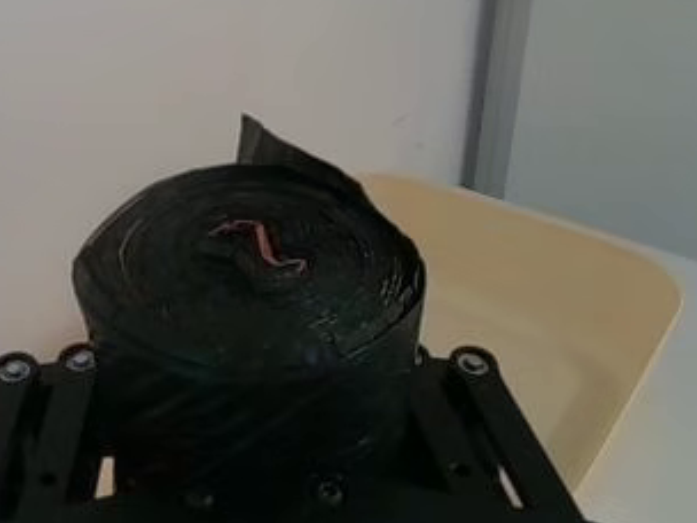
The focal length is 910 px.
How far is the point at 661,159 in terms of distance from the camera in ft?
3.27

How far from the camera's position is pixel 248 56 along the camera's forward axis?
57.3 cm

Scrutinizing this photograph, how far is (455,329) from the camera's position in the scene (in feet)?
2.15

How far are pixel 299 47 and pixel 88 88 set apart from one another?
20.8cm

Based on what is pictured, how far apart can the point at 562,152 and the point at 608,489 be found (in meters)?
0.51

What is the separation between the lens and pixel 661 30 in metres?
0.95

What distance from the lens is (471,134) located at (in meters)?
1.03

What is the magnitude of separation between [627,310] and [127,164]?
0.35 metres

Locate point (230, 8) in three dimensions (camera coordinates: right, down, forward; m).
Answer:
(-0.073, -0.156, 0.544)

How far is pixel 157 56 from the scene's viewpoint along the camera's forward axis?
1.628 feet

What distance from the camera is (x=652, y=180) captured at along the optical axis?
3.308 ft

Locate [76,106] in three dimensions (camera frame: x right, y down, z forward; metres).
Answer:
(-0.141, -0.080, 0.451)

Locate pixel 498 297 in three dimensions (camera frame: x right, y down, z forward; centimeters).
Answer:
(10.6, 2.5, 67.4)

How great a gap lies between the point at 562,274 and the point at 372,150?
22.0 cm

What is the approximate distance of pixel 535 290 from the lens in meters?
0.66

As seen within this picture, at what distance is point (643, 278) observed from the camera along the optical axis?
62.6cm

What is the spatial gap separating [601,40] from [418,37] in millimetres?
253

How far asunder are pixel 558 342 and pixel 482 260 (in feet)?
0.25
